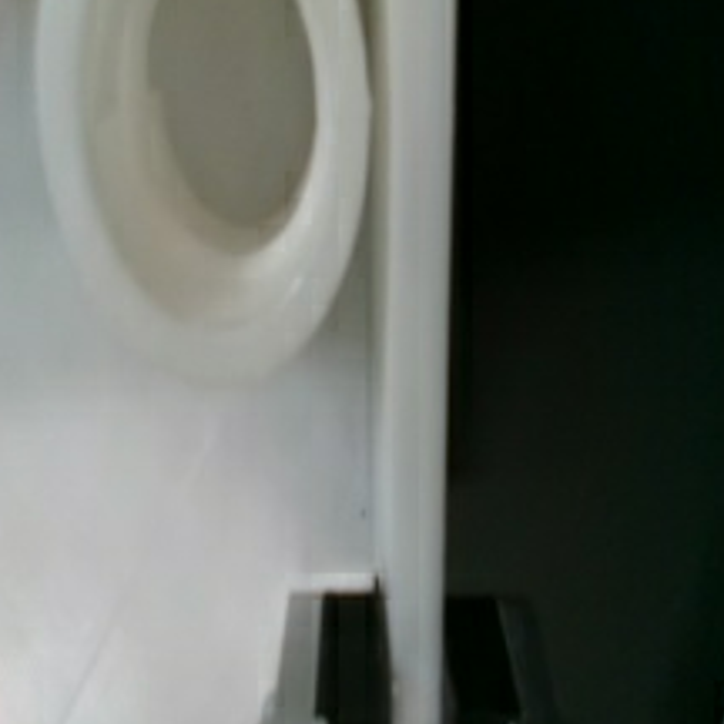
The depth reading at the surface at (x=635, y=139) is 90 mm.
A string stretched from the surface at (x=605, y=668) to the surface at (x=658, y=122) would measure 61 mm.
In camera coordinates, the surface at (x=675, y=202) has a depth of 92 mm.
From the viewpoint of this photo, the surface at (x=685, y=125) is 90 mm away.
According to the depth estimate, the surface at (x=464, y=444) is 97 mm from the camera.
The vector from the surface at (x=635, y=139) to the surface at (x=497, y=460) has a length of 39 mm.
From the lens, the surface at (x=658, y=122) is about 89 mm away.
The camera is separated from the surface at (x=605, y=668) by 108 mm.
